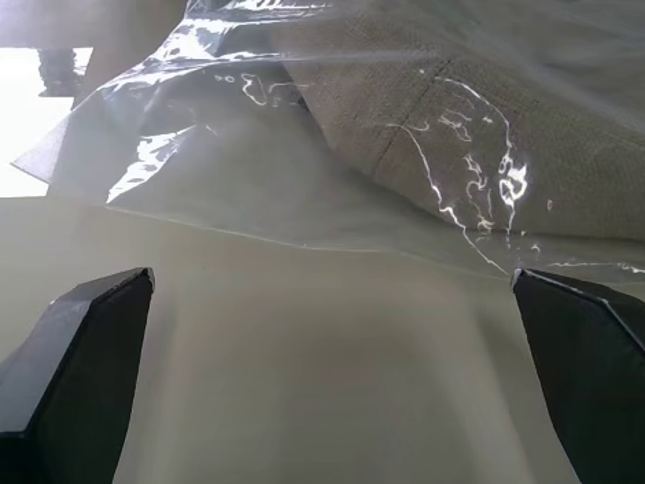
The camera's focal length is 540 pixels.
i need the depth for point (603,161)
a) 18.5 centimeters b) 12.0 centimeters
b

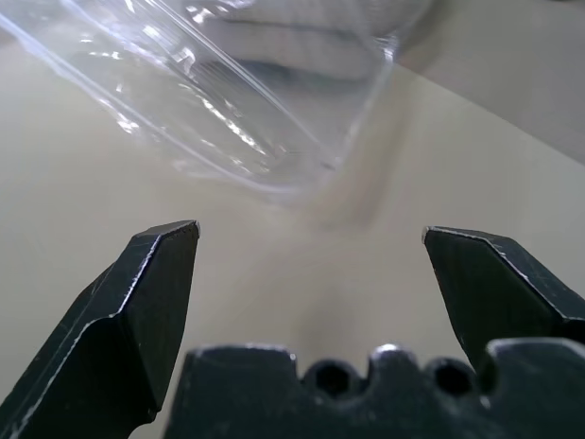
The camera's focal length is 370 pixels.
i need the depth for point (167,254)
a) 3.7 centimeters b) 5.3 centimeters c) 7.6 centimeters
c

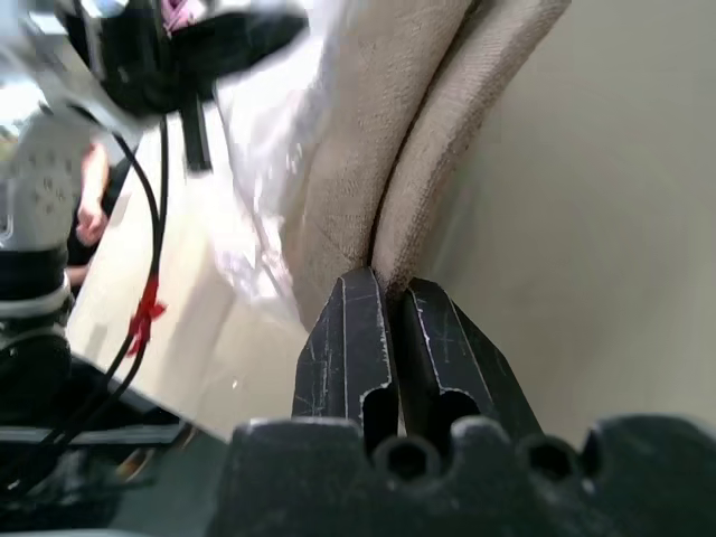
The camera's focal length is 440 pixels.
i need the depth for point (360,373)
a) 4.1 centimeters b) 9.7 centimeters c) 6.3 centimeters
c

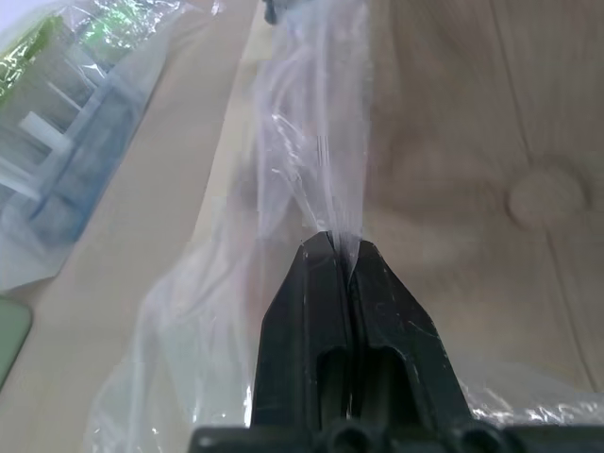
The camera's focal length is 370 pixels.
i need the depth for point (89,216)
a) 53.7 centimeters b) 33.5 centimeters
b

